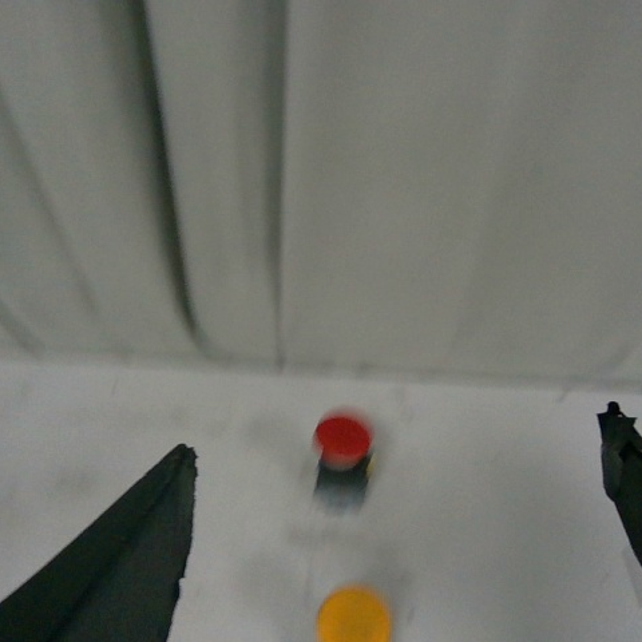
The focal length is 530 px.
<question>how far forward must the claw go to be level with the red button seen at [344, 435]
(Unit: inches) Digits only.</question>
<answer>7</answer>
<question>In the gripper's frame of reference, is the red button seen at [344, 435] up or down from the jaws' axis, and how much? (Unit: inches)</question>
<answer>down by 6</answer>
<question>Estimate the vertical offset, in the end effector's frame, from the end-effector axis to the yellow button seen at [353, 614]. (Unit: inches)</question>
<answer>down by 9</answer>
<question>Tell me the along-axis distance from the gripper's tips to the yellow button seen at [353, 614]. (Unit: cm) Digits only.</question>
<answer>11</answer>
